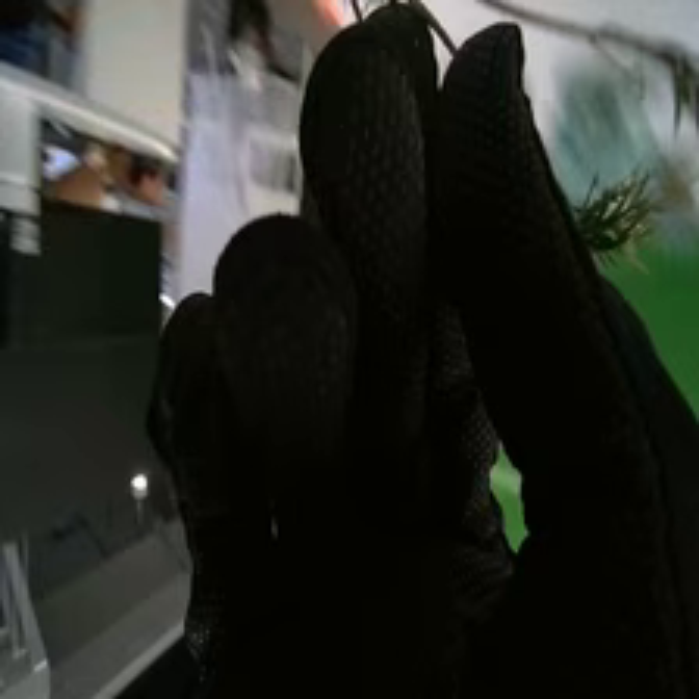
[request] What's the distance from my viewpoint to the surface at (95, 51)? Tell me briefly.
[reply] Its depth is about 5.8 feet.
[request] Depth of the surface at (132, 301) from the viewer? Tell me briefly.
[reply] Estimated at 2.6 feet.
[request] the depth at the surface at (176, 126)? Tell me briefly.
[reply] Depth: 6.8 feet.
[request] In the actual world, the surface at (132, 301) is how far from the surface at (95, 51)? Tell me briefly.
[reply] Straight line: 4.9 feet.
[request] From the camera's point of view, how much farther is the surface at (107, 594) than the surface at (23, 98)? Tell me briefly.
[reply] Close to 7.7 feet.
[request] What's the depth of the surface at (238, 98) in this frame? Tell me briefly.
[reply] Somewhere near 9.3 feet.
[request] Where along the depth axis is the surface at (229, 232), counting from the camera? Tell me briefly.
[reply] I'd say 9.9 feet.
